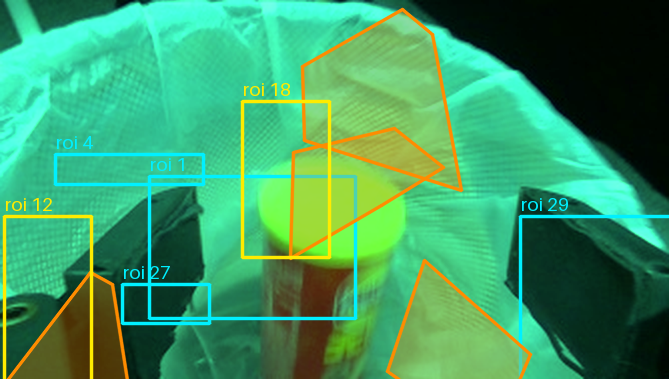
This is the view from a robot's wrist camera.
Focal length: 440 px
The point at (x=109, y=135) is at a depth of 18.6 cm.
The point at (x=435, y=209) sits 24.0 cm from the camera.
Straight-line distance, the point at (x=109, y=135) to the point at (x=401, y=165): 14.8 cm.
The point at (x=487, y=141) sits 20.6 cm from the camera.
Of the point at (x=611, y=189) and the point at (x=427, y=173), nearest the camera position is the point at (x=611, y=189).
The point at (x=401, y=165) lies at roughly 24.4 cm from the camera.
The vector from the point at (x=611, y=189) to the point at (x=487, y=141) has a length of 5.8 cm.
